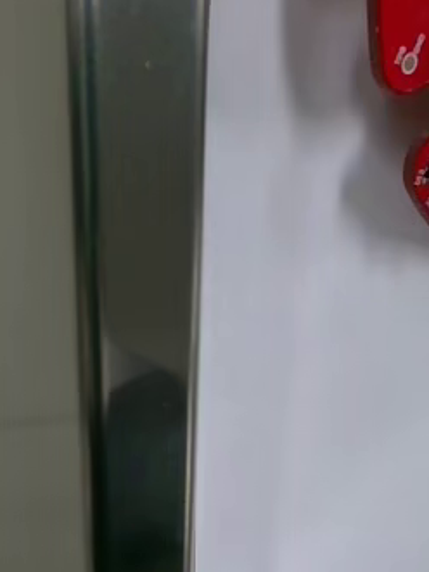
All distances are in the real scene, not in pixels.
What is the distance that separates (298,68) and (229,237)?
0.028 m

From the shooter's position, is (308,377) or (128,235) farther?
(308,377)

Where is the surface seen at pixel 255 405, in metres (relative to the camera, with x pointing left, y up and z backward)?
(-0.007, -0.022, -0.125)

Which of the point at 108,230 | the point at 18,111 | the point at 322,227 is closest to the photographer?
the point at 108,230

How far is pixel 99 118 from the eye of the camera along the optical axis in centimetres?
6.4

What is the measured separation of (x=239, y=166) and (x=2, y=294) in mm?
42

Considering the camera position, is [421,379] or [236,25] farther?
[421,379]

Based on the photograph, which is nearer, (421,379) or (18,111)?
(18,111)

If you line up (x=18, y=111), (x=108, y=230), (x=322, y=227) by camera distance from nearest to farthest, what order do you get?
(x=108, y=230), (x=18, y=111), (x=322, y=227)

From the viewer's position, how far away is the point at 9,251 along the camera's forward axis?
3.97 inches

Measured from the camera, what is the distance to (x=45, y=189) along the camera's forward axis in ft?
0.327

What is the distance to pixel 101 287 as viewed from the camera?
0.222 feet

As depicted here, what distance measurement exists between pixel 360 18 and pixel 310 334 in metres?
0.052

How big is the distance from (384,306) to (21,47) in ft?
0.249

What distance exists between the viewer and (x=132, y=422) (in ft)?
0.235

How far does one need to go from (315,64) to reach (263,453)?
2.70 inches

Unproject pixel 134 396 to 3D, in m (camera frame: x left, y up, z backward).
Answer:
(0.008, -0.012, -0.071)

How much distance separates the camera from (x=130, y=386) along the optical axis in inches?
2.78

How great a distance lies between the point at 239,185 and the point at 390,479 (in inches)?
2.81

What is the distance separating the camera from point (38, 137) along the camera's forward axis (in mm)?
97

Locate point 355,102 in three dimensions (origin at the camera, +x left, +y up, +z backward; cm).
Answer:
(-2.2, 2.9, -11.3)

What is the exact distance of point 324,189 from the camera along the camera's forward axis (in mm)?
116

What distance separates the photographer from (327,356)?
127mm
